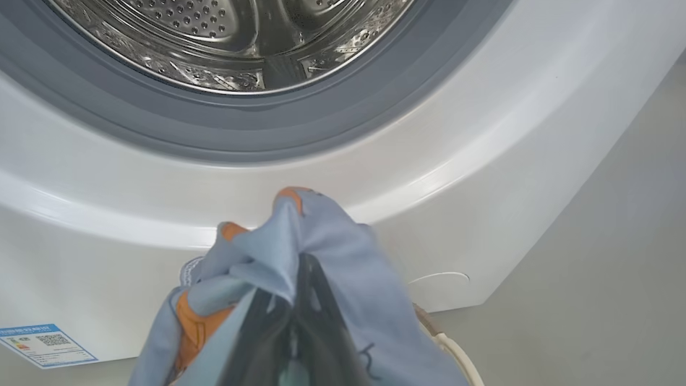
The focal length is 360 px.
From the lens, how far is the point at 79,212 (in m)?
0.228

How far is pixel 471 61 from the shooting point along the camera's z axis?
0.238 metres

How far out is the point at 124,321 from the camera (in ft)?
1.056

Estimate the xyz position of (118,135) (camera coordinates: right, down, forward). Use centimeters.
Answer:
(-14.0, -3.6, 20.6)

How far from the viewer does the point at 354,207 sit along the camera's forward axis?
303 millimetres

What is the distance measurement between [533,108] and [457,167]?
2.53 inches

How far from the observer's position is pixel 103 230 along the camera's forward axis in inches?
9.36

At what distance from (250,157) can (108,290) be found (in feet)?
0.591

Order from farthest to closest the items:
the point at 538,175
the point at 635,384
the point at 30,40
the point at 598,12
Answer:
the point at 635,384
the point at 538,175
the point at 598,12
the point at 30,40

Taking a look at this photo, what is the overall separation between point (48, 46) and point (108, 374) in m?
0.413

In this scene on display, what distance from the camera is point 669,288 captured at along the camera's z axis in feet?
1.889

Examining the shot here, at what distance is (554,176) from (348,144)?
18.5 cm

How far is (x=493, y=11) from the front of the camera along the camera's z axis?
0.703 feet

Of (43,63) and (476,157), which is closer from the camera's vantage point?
(43,63)

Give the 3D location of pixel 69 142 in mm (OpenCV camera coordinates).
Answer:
(-169, -31, 199)

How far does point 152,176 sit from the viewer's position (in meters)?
0.233

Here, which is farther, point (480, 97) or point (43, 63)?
point (480, 97)

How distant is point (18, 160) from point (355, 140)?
0.221 meters

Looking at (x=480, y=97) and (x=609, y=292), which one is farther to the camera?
(x=609, y=292)

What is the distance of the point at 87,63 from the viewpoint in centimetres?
20.1

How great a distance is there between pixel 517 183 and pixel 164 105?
28.3cm

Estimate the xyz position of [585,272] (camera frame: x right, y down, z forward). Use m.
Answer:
(0.371, 0.124, 0.578)

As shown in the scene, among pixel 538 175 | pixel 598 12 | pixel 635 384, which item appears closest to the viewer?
pixel 598 12
